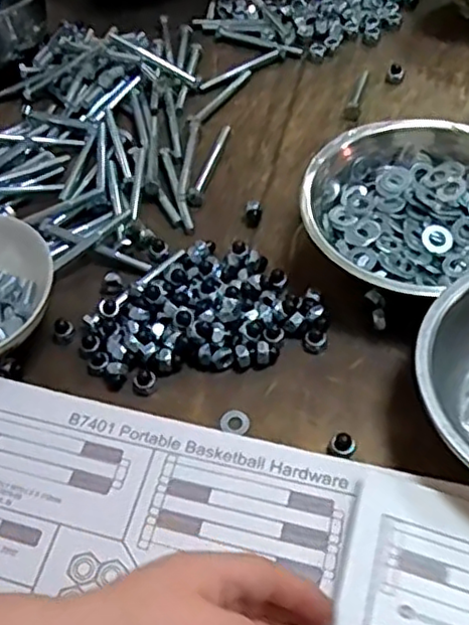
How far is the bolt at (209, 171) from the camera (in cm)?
62.0
